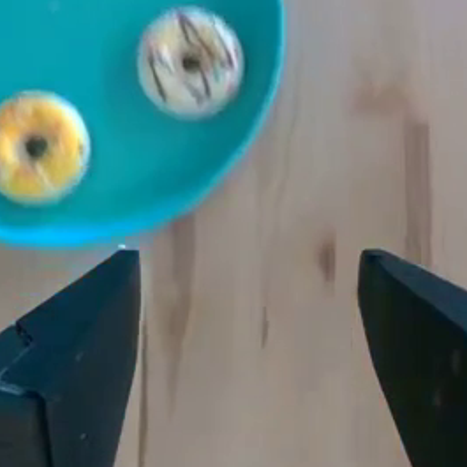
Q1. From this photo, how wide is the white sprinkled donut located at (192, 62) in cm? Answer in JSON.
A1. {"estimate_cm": 5.0}

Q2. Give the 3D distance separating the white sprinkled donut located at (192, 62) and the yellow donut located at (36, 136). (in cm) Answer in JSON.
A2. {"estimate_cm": 8.0}

